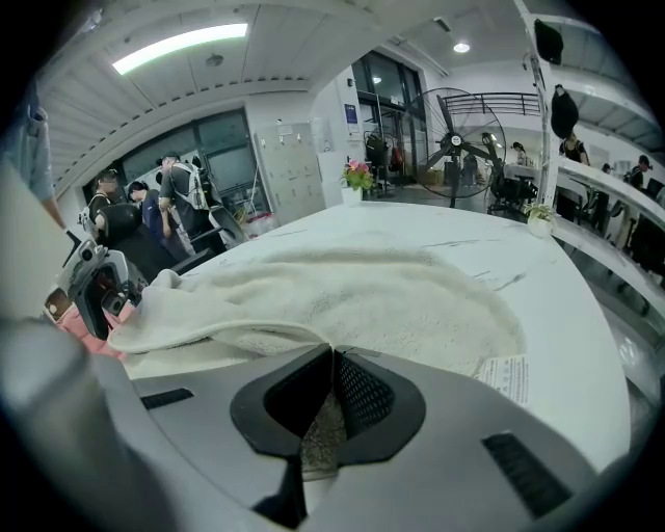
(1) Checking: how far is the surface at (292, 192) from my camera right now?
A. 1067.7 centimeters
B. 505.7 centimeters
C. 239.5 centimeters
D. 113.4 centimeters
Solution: C. 239.5 centimeters
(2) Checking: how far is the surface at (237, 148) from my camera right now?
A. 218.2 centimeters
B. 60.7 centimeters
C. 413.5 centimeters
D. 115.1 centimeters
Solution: A. 218.2 centimeters
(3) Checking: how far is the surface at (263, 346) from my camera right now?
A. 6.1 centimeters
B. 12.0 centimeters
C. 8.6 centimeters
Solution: B. 12.0 centimeters
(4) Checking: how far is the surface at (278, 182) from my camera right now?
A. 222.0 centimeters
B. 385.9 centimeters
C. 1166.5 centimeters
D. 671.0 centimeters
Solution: A. 222.0 centimeters
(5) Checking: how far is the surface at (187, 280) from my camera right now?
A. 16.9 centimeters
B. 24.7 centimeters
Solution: B. 24.7 centimeters
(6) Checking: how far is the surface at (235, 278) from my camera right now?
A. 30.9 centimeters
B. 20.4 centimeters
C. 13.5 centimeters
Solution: B. 20.4 centimeters
